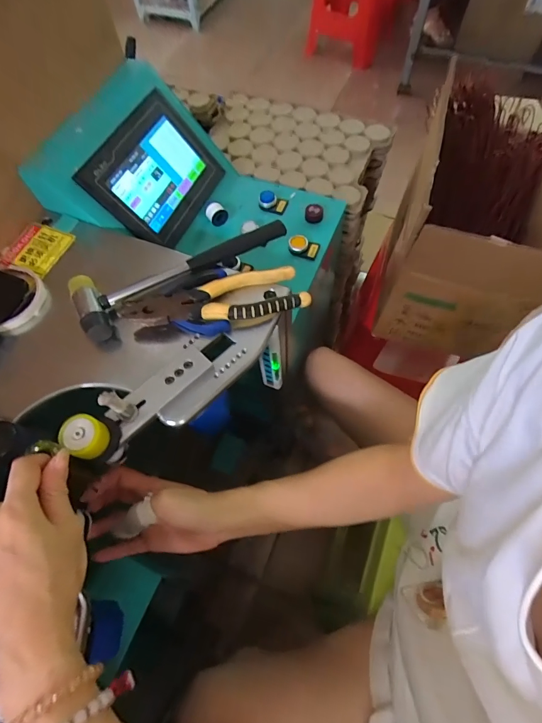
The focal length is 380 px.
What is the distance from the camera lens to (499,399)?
0.271 m

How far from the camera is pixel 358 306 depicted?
4.085 feet

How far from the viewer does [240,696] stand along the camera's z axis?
503mm

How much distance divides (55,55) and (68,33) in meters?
0.034

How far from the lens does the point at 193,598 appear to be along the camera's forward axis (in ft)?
3.045

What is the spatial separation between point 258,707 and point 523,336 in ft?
1.829

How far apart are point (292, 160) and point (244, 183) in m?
0.116

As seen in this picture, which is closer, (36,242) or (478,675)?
(478,675)

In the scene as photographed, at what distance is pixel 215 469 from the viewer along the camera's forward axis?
102.9 cm

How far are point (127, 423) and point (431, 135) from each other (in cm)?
73.4

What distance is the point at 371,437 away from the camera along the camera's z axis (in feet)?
2.113

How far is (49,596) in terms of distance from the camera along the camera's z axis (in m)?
0.246

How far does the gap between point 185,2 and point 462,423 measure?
109.26 inches

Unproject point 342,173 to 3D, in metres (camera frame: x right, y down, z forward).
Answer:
(0.130, -0.342, 0.683)

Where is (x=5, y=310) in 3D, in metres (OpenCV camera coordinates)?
(-0.300, -0.057, 0.423)

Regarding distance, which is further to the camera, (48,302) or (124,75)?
(124,75)

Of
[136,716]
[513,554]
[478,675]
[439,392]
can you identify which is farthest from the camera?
[136,716]

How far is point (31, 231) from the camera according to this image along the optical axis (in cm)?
48.5

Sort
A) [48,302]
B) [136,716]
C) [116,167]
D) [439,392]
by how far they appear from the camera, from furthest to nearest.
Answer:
[136,716], [116,167], [48,302], [439,392]

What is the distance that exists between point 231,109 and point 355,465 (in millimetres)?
744

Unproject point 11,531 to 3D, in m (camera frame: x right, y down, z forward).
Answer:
(-0.173, 0.114, 0.251)

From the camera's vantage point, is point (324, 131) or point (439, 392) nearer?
point (439, 392)

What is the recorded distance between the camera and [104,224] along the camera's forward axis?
0.495 meters
